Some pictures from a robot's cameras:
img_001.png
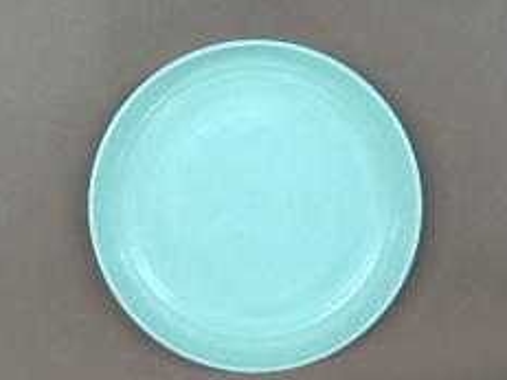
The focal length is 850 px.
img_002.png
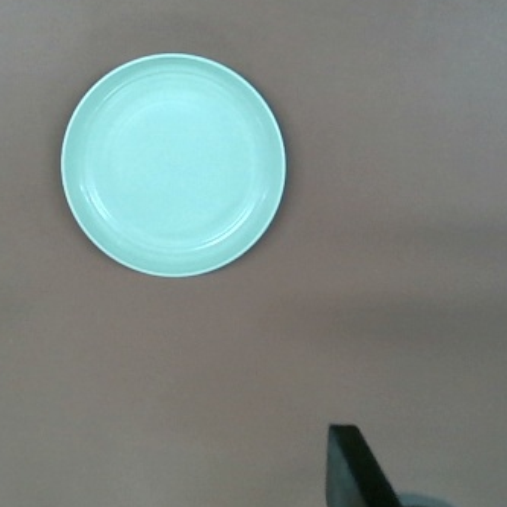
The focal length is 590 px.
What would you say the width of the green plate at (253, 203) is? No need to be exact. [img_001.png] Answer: 20 centimetres or so.
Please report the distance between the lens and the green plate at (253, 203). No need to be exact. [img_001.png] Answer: Somewhere near 53 centimetres.
